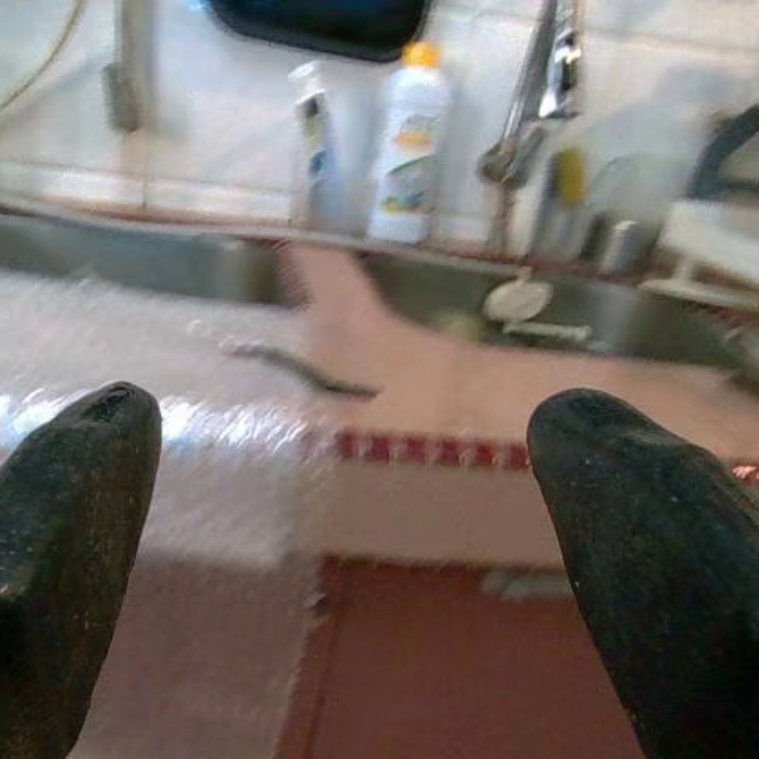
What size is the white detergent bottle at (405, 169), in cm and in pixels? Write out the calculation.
Physical size ≈ 23.1 cm
Opposite edges: (395, 241), (425, 42)
Apparent size = √((425 - 395)² + (241 - 42)²) = 201 px
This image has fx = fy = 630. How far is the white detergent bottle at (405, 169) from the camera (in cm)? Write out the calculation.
Distance from the camera = focal length × physical size / apparent size = 630 × 23.1 / 201 = 72.4 cm
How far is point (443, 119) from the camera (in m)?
0.753
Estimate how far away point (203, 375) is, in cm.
34.8
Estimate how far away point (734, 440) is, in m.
0.398
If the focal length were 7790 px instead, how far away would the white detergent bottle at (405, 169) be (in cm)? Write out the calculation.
Distance from the camera = focal length × physical size / apparent size = 7790 × 23.1 / 201 = 895.3 cm
